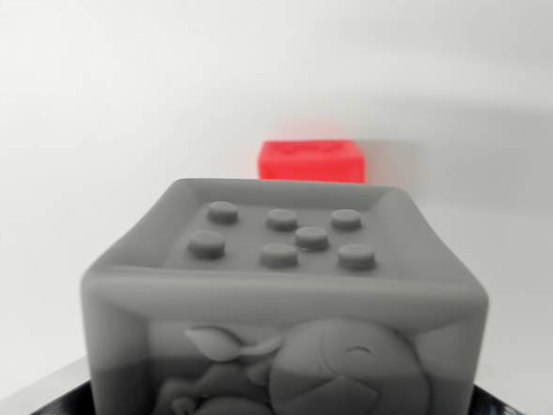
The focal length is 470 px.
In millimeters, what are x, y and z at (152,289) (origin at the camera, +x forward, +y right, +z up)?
(69, -18, -12)

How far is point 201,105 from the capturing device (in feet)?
0.912

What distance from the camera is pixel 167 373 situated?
74 millimetres

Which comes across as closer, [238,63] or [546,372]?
[238,63]

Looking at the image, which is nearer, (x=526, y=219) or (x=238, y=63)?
(x=238, y=63)

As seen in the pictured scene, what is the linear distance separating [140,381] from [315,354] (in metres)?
0.028

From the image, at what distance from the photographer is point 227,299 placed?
6.9 cm

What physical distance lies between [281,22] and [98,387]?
23.0 centimetres

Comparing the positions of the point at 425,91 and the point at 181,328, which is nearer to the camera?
the point at 181,328

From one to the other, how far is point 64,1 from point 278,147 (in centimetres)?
14.1

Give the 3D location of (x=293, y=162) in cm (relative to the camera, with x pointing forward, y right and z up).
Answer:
(23.5, 0.8, 2.2)

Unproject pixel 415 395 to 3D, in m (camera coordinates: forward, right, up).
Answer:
(0.073, 0.021, -0.029)

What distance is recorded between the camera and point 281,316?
7.0cm

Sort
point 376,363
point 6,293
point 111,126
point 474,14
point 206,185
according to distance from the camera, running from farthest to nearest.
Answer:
point 6,293, point 111,126, point 474,14, point 206,185, point 376,363

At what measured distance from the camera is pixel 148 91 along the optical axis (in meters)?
0.277

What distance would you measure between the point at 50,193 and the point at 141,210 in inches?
2.18

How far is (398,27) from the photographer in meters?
0.261

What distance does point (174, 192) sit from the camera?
10.2 cm

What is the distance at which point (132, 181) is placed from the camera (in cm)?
29.3

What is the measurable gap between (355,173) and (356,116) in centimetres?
5.7

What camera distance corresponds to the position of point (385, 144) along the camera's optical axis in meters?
0.280

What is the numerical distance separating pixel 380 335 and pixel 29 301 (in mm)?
309

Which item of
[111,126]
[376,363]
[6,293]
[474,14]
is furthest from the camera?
[6,293]
